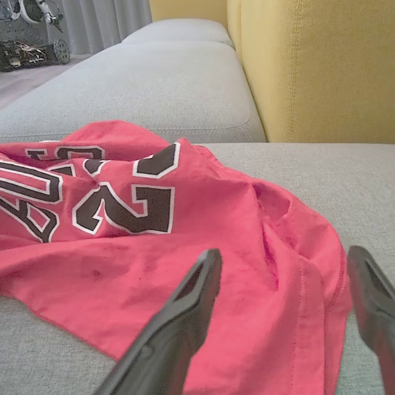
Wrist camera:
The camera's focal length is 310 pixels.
Tell me the distance from the viewpoint to the backrest near [350, 55]. Give it in cm. Format: JSON
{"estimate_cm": 48.3}
Quick one: pixel [339, 310] nearer the lens than pixel [23, 104]? Format: JSON
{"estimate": true}
I wonder if pixel [126, 183] is further away from the camera than pixel [133, 104]. Format: JSON
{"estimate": false}
From this vantage point, how far off is pixel [344, 228], in cm? Format: JSON
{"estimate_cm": 25.1}
